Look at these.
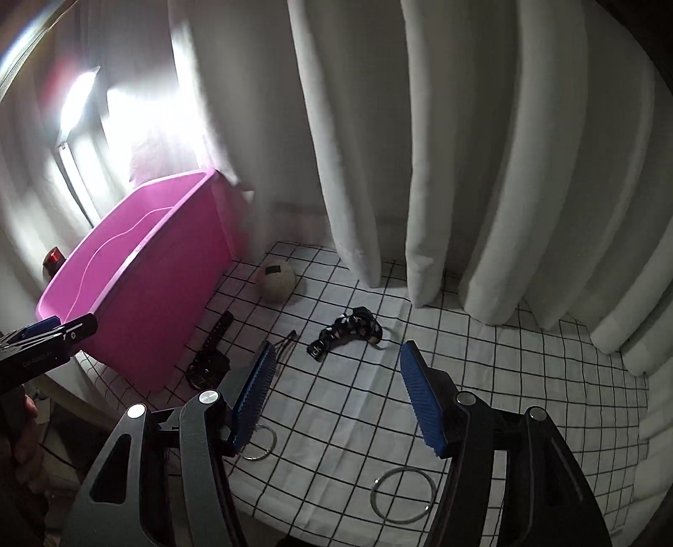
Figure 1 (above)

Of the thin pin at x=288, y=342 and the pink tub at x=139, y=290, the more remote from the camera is the thin pin.
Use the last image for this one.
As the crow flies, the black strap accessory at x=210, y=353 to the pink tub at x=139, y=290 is 13 cm.
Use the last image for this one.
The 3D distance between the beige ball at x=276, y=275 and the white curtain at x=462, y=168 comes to 31 cm.
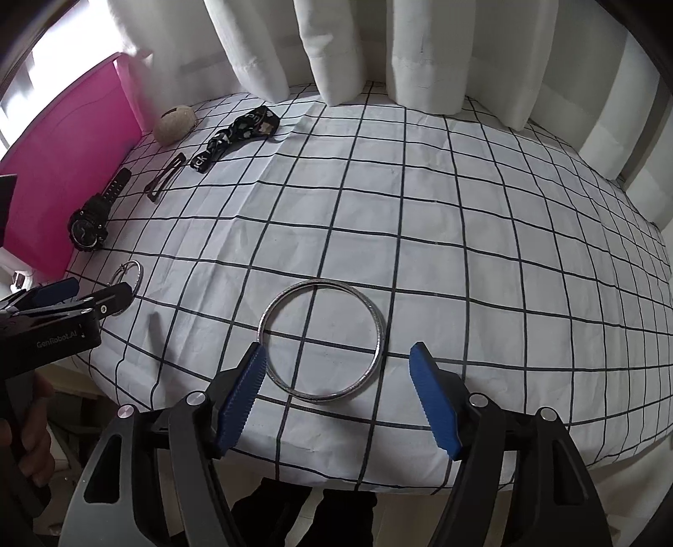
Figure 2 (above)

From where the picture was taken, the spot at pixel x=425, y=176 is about 19 cm away.
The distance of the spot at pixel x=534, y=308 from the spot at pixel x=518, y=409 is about 7 cm.
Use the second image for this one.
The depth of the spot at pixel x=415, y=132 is 22 cm.
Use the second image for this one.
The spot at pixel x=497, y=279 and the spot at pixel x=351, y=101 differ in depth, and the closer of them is the spot at pixel x=497, y=279.
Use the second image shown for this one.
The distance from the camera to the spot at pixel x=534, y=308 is 14 cm.
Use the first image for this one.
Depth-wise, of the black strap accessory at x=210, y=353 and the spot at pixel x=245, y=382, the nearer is the spot at pixel x=245, y=382.
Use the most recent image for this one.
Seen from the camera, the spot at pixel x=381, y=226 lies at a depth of 17 cm.
